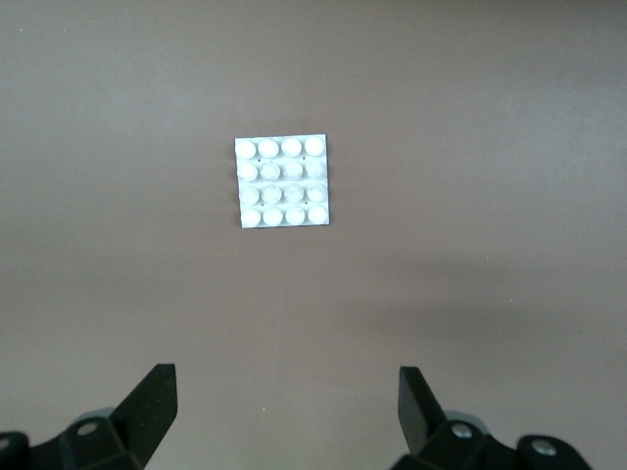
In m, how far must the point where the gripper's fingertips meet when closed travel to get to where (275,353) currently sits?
0.455

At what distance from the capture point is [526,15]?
50.4cm

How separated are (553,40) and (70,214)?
726 mm

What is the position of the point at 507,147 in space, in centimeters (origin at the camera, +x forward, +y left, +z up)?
(53.7, -27.4, 12.7)

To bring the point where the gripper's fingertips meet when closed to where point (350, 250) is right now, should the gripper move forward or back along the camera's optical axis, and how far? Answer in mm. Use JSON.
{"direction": "forward", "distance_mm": 402}

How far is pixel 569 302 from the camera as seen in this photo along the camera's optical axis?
57.9 cm

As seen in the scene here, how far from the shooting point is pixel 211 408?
61.6cm

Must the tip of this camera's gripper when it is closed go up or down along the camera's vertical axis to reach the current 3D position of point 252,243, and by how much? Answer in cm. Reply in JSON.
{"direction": "up", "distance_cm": 5.0}

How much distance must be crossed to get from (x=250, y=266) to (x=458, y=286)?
1.042ft

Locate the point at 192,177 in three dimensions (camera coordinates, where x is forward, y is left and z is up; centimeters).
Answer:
(54.7, 17.8, 8.5)

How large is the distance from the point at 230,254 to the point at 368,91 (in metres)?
0.306

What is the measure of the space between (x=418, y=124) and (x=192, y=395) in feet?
1.789

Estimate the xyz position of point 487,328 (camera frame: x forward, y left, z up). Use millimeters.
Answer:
(588, -267, -144)

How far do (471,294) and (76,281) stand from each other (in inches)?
23.78

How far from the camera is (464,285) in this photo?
0.575 meters

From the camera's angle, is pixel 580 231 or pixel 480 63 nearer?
pixel 480 63

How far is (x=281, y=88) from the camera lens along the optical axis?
523 millimetres

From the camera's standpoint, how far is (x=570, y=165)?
541 millimetres

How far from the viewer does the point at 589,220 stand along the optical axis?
55.6 centimetres

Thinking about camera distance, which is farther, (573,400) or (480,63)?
(573,400)

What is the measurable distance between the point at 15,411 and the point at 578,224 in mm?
935

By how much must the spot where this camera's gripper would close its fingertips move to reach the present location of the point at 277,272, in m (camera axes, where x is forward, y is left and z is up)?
(0.409, 0.047, 0.005)

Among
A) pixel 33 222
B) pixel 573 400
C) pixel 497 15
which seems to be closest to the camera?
pixel 497 15

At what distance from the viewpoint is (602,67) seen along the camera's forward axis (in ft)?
1.693

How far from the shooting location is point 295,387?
60.8 centimetres

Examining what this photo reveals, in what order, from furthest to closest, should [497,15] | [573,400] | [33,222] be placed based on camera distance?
1. [573,400]
2. [33,222]
3. [497,15]
